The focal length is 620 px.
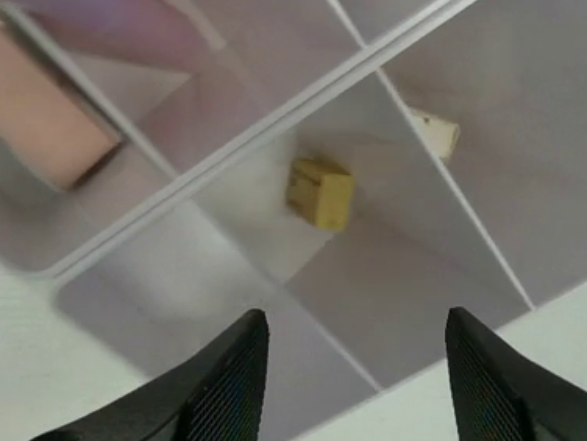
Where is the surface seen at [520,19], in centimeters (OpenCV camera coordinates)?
(6.0, -5.3, 15.6)

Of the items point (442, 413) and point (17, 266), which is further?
point (442, 413)

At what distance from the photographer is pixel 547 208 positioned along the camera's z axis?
0.641ft

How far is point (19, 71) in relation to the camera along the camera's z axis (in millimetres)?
181

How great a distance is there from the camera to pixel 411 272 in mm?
218

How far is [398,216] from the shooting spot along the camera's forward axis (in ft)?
0.73

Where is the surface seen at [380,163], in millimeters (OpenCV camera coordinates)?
(27, -18, 190)

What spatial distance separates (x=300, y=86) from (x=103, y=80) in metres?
0.10

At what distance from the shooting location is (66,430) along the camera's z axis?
81mm

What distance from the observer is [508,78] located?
180 millimetres

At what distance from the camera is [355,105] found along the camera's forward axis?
167 mm

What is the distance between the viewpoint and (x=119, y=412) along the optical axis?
0.285 feet

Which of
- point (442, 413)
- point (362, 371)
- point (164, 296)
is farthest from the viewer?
point (442, 413)

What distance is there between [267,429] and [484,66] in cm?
13.9

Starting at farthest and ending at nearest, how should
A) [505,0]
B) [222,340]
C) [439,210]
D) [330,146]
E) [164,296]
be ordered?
1. [164,296]
2. [330,146]
3. [439,210]
4. [505,0]
5. [222,340]

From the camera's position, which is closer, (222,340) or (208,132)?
(222,340)

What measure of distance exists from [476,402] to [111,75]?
0.17 metres

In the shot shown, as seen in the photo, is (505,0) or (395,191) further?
(395,191)

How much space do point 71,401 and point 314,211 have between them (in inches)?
4.89

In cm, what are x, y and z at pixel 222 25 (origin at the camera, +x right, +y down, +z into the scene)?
(-2.3, -6.5, 21.2)

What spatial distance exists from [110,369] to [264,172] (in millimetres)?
102

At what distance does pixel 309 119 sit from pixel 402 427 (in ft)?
0.61

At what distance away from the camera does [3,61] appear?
178mm
